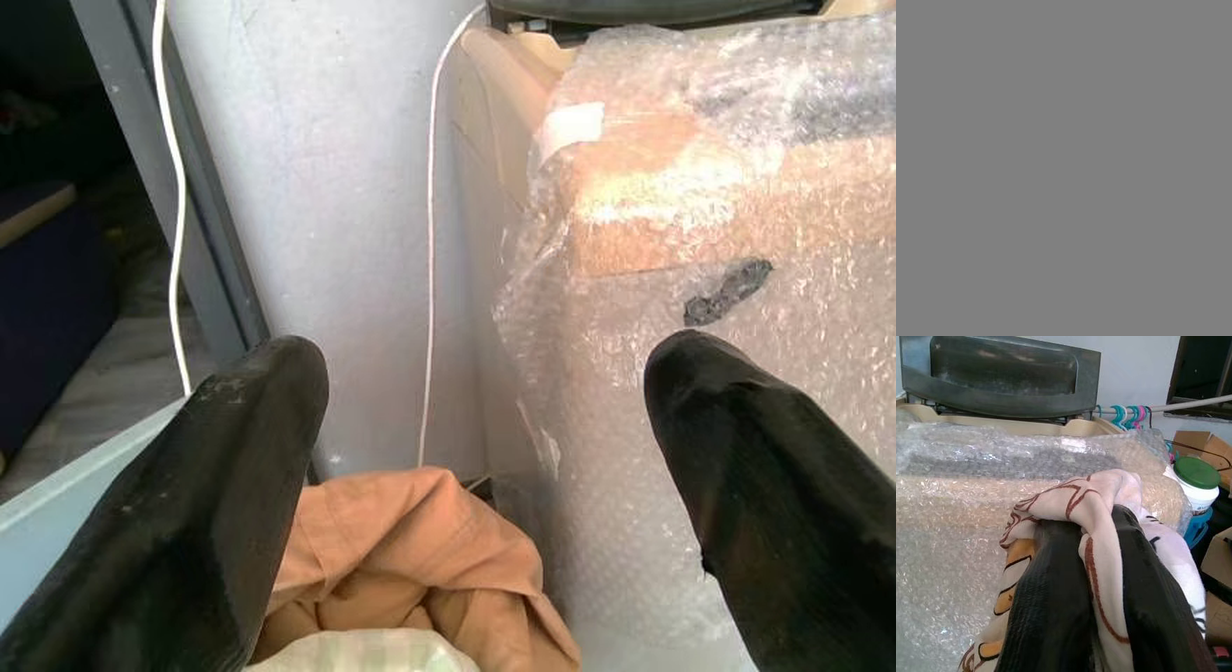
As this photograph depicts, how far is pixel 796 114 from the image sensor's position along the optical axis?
0.970ft

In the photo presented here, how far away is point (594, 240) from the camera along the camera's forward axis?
0.301 metres

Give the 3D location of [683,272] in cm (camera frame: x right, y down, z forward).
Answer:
(12.4, -3.3, 30.4)

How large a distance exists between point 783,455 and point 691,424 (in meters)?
0.020

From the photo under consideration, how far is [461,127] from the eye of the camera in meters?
0.722

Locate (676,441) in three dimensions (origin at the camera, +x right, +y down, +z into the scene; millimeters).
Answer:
(36, 18, 91)

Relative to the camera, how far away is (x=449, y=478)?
375 millimetres

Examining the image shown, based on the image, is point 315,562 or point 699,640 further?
point 699,640

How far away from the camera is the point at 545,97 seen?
0.360 metres

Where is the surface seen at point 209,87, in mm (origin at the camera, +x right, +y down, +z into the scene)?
(-314, -318, 726)

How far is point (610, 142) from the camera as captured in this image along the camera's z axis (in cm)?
30.3

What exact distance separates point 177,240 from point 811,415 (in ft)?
1.757

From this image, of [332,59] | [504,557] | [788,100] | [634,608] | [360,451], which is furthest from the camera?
[360,451]

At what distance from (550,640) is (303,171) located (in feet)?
2.209

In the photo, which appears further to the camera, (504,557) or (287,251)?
(287,251)

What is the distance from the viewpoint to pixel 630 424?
34.2 cm

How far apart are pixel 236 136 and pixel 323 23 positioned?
0.189 meters

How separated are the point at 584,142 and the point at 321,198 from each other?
1.915ft

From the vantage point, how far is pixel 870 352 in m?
0.329

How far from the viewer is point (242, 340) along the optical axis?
86.1 cm

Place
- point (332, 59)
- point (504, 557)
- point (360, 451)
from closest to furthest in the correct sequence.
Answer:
point (504, 557), point (332, 59), point (360, 451)

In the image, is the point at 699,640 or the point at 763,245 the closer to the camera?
the point at 763,245

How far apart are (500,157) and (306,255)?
45.1 centimetres
